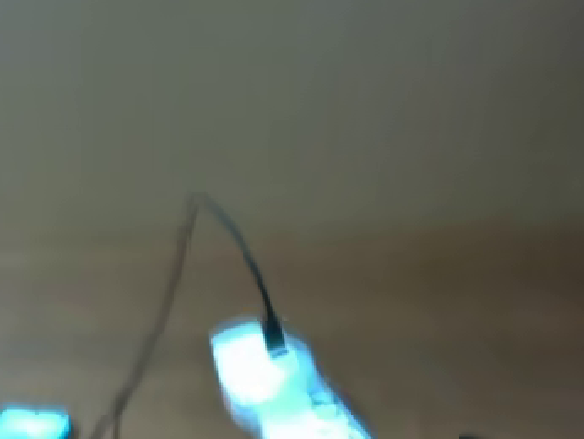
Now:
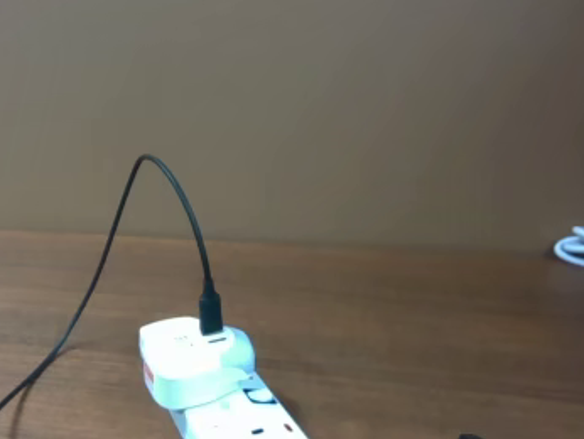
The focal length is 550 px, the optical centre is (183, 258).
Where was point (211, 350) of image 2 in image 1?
[276, 366]
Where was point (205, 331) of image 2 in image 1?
[269, 347]
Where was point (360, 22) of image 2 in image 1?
[389, 15]
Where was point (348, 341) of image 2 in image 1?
[401, 332]
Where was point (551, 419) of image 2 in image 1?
out of view
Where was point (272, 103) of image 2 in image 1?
[310, 102]
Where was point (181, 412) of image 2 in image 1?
[257, 426]
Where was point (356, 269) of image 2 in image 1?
[406, 252]
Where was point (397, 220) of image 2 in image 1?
[444, 197]
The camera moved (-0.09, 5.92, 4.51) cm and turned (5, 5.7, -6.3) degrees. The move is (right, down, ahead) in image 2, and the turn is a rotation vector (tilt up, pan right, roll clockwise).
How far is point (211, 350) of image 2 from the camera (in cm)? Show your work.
Same point in image 1: (276, 366)
Lens distortion: small
With the camera's turn undone = (276, 366) rotated by (-5, -5.7, 6.3) degrees = (207, 422)
Parallax in y = 422 − 350 = 72 px
Pixels from centre = 422 − 258 = 164 px
Depth = (focal length × move down − pixels from centre × move ahead) / parallax = (550 × 5.92 − 164 × 4.51) / 72 = (3256 − 739.64) / 72 = 2516.36 / 72 = 34.9 cm
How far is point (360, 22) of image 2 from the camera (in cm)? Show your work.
Same point in image 1: (389, 15)
Lens distortion: small
With the camera's turn undone = (389, 15) rotated by (-5, -5.7, 6.3) degrees = (344, 96)
Parallax in y = 96 − 22 = 74 px
Pixels from centre = 96 − 258 = -162 px
Depth = (focal length × move down − pixels from centre × move ahead) / parallax = (550 × 5.92 − (-162) × 4.51) / 74 = (3256 − (-730.62)) / 74 = 3986.62 / 74 = 53.9 cm
